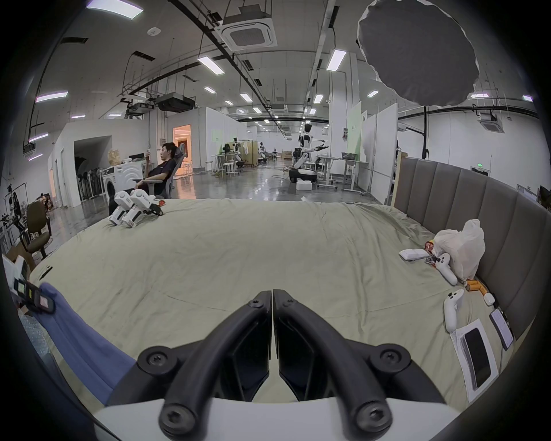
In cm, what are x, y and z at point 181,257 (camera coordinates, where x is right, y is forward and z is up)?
(-29.2, 44.6, -11.2)

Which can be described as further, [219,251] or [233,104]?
[233,104]

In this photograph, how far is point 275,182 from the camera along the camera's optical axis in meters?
4.216

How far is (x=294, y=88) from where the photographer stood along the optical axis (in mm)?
5565

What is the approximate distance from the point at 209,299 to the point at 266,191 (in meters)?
3.156

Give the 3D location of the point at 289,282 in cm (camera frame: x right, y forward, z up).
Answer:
(3.2, 37.9, -14.9)

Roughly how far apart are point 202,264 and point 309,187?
125.64 inches

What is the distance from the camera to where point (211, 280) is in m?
0.368

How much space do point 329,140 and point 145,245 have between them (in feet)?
19.307

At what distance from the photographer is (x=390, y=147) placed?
2056 millimetres

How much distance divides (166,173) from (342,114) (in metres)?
5.749

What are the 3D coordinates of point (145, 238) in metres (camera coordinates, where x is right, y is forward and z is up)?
(-0.537, 0.532, -0.072)

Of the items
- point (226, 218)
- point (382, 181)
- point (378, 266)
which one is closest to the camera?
point (378, 266)

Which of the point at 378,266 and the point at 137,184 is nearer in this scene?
the point at 378,266

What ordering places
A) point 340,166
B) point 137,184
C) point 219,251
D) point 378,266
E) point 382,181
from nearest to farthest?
point 378,266 → point 219,251 → point 137,184 → point 382,181 → point 340,166

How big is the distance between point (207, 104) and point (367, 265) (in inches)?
323.89

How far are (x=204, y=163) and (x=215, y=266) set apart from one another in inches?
267.38

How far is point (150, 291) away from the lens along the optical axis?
30.1cm

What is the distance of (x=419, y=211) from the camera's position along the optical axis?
0.656 metres

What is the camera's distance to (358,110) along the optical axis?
2.864 m

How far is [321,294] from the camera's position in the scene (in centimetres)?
34.1

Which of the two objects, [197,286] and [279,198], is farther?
[279,198]

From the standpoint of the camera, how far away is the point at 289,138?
20.317 feet
